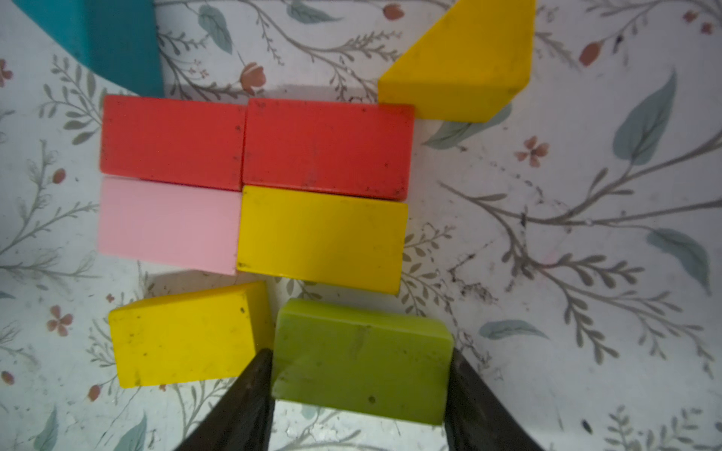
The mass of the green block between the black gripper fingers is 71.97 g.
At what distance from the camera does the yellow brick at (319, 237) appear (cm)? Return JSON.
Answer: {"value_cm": 9.0}
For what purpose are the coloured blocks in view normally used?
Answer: Building and play
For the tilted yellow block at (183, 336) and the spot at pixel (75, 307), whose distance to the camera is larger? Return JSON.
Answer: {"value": "spot at pixel (75, 307)"}
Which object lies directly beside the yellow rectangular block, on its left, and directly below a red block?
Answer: The pink block
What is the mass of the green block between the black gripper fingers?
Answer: The mass of the green block is 71.97 g.
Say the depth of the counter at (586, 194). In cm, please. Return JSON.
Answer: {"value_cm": 9.3}
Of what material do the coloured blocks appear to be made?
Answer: Painted wood
